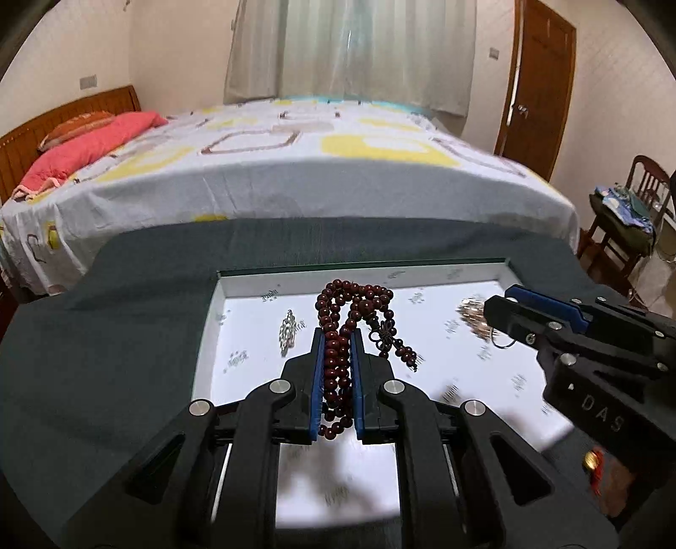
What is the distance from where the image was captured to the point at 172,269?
0.953ft

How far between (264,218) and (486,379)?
0.380 meters

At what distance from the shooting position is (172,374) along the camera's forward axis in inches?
7.06

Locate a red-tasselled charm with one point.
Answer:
[594,465]

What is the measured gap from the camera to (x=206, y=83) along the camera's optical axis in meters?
1.275

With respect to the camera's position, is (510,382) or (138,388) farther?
(510,382)

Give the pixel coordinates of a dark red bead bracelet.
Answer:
(351,308)

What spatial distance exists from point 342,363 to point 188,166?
45.9 centimetres

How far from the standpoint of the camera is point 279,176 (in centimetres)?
39.0

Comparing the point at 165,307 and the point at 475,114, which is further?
the point at 475,114

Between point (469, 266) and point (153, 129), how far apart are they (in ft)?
4.939

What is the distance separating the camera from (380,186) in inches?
15.84

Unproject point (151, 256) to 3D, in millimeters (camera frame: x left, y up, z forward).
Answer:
(275, 24, 310)

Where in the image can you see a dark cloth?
[106,338]

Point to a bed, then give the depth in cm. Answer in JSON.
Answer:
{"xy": [296, 169], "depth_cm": 38.7}

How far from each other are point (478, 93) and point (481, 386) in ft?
6.784

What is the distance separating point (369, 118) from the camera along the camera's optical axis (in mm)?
827

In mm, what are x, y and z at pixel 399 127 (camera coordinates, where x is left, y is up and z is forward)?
(-195, 462, 721)

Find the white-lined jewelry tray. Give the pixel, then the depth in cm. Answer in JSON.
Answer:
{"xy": [296, 277], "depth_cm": 24.5}

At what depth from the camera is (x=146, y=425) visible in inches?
5.44

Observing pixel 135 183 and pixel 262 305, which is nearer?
pixel 262 305

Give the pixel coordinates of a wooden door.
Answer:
(537, 85)

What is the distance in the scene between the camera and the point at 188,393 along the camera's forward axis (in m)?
0.169
